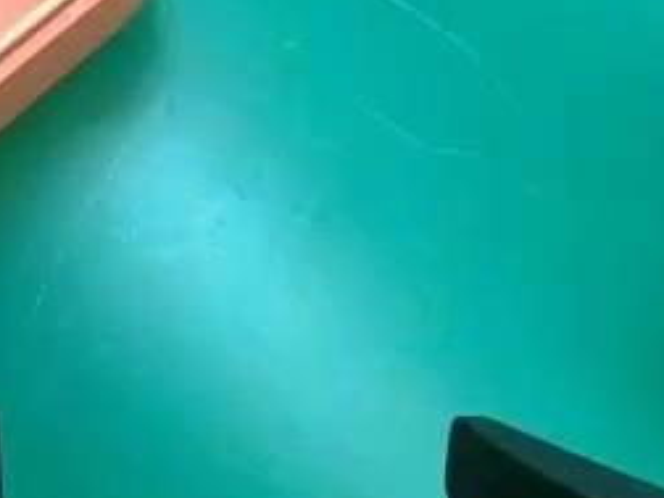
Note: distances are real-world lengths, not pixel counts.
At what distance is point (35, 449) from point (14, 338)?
3.3 cm

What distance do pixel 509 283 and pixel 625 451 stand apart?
0.204ft

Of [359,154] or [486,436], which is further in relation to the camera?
[359,154]

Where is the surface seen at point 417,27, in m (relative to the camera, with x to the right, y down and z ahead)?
(0.025, -0.071, 0.291)

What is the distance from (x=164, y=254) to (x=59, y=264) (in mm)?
32

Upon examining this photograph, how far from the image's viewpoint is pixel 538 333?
0.925 ft

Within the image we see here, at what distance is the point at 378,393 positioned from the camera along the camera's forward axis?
0.27 meters

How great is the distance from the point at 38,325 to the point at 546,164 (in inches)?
6.62

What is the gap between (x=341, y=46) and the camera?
28.3 cm

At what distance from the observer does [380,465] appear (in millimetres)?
261

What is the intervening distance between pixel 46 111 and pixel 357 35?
102 mm

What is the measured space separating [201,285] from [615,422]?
0.13 metres

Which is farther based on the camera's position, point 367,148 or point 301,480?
point 367,148

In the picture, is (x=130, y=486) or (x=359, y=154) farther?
(x=359, y=154)

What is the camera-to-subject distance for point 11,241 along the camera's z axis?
0.24 meters

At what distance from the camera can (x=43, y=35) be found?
8.12 inches

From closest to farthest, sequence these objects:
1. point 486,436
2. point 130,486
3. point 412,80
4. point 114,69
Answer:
point 486,436
point 130,486
point 114,69
point 412,80

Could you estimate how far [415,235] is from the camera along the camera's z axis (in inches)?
10.92

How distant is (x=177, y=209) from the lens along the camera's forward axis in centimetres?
25.9

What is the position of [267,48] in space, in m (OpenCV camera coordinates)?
(-0.022, -0.063, 0.277)

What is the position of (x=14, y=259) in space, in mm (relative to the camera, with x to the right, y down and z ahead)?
(-94, 3, 243)

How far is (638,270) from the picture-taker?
0.29m

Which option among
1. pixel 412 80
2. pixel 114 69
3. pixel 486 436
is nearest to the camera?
pixel 486 436
